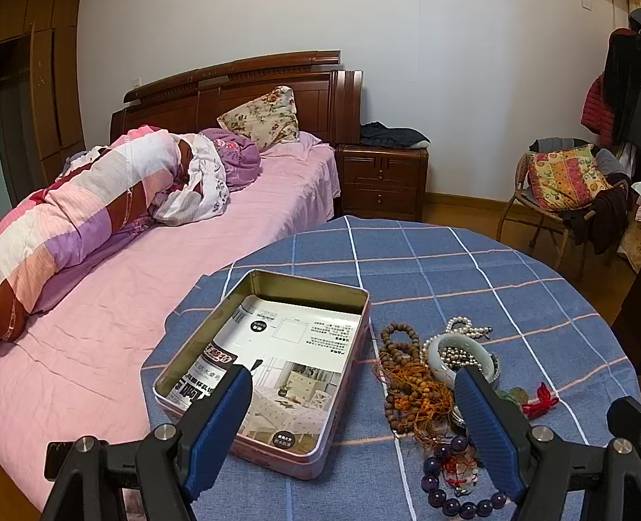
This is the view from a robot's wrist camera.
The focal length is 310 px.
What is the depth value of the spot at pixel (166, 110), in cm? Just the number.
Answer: 191.5
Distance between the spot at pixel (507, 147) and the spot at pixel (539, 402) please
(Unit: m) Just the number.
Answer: 2.160
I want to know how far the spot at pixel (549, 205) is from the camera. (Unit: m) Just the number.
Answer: 1.146
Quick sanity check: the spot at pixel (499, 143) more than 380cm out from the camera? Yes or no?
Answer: No.
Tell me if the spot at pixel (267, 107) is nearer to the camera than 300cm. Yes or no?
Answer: Yes.
